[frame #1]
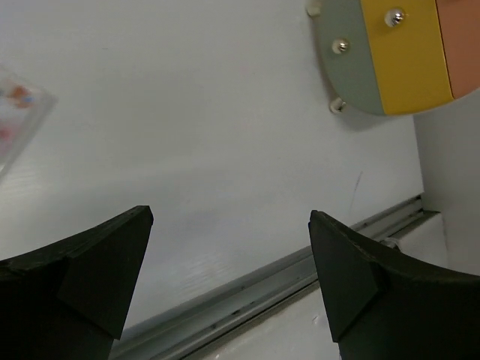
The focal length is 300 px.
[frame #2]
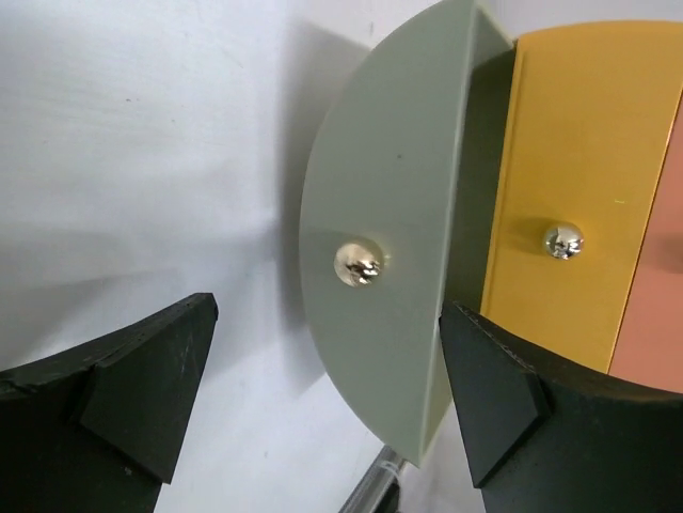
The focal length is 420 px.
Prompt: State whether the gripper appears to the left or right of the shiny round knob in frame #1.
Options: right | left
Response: left

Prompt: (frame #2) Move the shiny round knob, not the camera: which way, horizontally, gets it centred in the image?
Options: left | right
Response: left

